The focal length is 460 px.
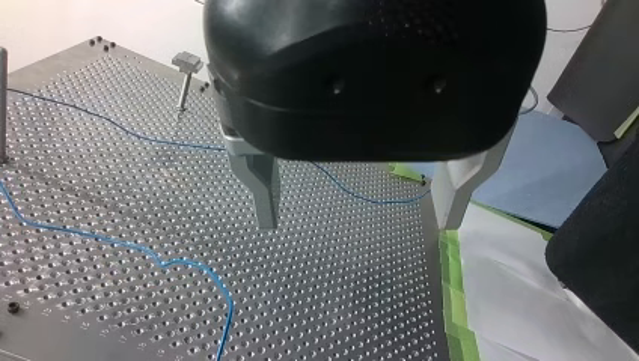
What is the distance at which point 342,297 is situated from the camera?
64.5 centimetres

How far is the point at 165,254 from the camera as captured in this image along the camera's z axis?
580 mm

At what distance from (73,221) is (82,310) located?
5.39 inches

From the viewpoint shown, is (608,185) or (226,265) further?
(608,185)

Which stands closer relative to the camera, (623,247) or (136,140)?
(136,140)

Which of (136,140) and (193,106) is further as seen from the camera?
(193,106)

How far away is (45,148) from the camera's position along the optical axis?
65.1 cm

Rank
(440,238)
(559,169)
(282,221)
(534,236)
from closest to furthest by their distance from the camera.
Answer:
(282,221), (440,238), (534,236), (559,169)

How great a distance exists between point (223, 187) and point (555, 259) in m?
0.73

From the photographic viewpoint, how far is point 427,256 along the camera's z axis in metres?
0.81

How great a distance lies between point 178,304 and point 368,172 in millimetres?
549

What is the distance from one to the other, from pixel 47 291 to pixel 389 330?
1.363 ft

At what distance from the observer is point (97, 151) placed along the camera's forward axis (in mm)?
688

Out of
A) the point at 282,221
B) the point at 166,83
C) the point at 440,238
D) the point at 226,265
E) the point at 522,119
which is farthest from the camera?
the point at 522,119

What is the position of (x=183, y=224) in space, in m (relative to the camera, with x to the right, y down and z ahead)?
(-0.196, 0.042, 0.635)

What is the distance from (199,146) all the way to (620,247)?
821mm

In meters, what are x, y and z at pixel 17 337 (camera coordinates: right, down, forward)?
(-0.289, 0.135, 0.430)

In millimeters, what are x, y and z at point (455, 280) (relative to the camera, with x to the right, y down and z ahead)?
(224, 147, 783)

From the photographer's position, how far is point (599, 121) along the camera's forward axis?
4.506 ft

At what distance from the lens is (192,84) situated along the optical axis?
983 mm

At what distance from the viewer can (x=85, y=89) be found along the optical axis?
2.644 feet

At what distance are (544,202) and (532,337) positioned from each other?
1.641ft

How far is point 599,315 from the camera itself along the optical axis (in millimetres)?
908
